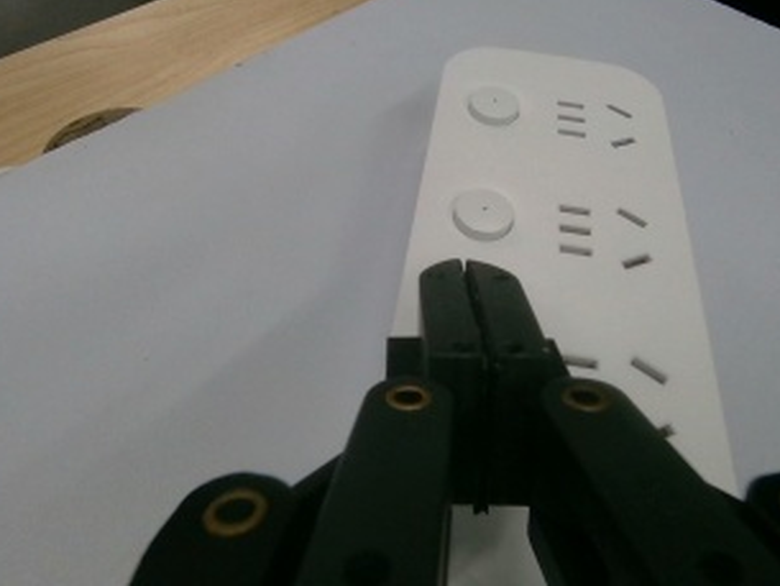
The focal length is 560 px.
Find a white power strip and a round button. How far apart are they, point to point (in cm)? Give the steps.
White power strip: at (551, 195), depth ≈ 13.8 cm
Round button: at (484, 216), depth ≈ 13.0 cm
Difference across the image ≈ 1.9 cm
Depth difference = 13.8 − 13.0 = 0.8 cm
Straight-line distance = √(difference across the image² + depth difference²) = √(1.9² + 0.8²) = 2.1 cm
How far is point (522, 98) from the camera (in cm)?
16.0
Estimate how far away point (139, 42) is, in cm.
25.0
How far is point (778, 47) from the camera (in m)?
0.241
